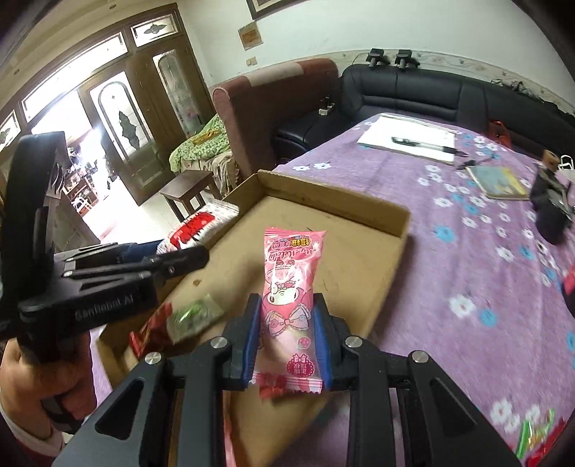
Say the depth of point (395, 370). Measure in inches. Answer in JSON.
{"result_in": 2.5}
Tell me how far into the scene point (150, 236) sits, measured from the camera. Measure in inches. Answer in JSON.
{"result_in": 72.4}
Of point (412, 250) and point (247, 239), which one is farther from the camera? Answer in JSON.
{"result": "point (247, 239)"}
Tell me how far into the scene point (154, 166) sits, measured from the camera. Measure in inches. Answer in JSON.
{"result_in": 97.5}
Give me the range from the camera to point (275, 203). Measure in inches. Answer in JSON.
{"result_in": 11.4}
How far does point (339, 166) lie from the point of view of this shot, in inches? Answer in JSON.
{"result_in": 12.9}
